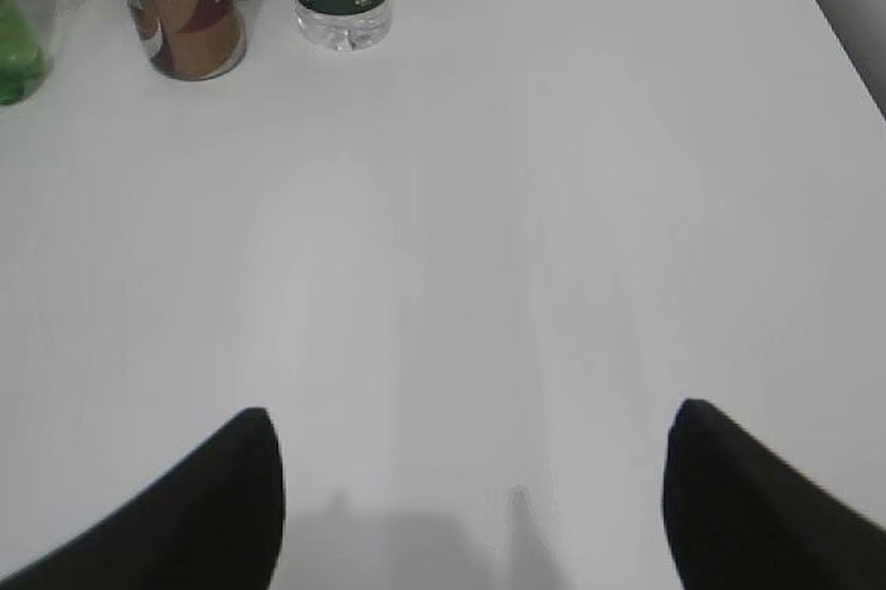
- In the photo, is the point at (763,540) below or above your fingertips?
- below
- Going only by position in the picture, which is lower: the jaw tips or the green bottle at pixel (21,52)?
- the jaw tips
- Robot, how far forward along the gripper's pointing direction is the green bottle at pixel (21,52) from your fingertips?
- 33 centimetres
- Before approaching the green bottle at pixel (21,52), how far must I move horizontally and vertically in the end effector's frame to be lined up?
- 24 centimetres to the left; 3 centimetres up
